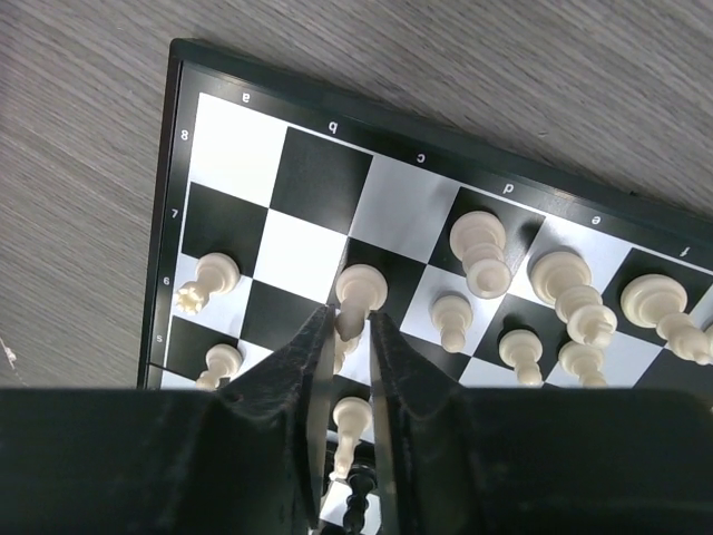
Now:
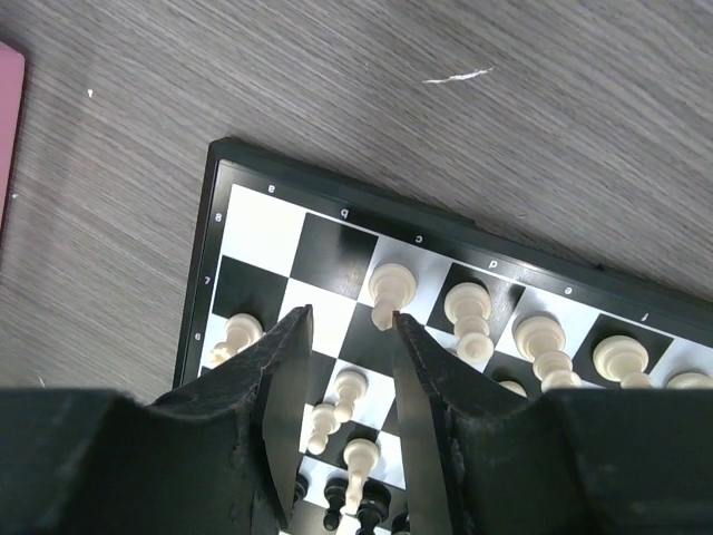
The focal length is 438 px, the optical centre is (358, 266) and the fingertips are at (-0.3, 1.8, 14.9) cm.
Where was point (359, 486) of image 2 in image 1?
[350, 448]
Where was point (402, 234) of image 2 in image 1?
[401, 152]
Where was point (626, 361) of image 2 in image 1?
[661, 302]
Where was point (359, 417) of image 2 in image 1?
[350, 372]
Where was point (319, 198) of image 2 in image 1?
[302, 109]
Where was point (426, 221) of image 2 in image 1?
[429, 136]
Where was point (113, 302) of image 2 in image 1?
[71, 245]
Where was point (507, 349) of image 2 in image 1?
[521, 291]
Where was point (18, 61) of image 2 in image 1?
out of view
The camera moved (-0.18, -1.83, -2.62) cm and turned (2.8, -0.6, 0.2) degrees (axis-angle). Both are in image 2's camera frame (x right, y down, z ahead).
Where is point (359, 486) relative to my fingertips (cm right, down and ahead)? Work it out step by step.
Match in image 1: (350, 448)
Lens distortion: small, but the shift is too small to rely on once the turn is undone
Estimated depth ≈ 19.5 cm
Right of the camera = (x - centre x) × depth / focal length = (359 - 358) × 19.5 / 438 = 0.0 cm
Down from the camera = (y - centre y) × depth / focal length = (486 - 266) × 19.5 / 438 = 9.8 cm
From the fingertips = (right, down, depth) - fingertips = (0.0, 9.8, 19.5) - (-0.3, 1.8, 14.9) = (0.3, 8.0, 4.6) cm
Between the fingers? no
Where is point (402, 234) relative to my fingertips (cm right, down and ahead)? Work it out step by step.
Match in image 1: (401, 152)
Lens distortion: small
Corrected for the turn = (401, 152) rotated by (-2.8, 0.6, -0.2) degrees = (405, 174)
Shift in y = 174 - 234 = -60 px
Pixels from centre = 174 - 266 = -92 px
Depth = (focal length × move down - pixels from centre × move ahead) / shift = (438 × (-1.83) - (-92) × (-2.62)) / (-60) = (-801.54 - 241.04) / (-60) = -1042.58 / (-60) = 17.4 cm
Right of the camera = (x - centre x) × depth / focal length = (402 - 358) × 17.4 / 438 = 1.7 cm
Down from the camera = (y - centre y) × depth / focal length = (234 - 266) × 17.4 / 438 = -1.3 cm
From the fingertips = (right, down, depth) - fingertips = (1.7, -1.3, 17.4) - (-0.3, 1.8, 14.9) = (2.0, -3.1, 2.5) cm
Between the fingers? no
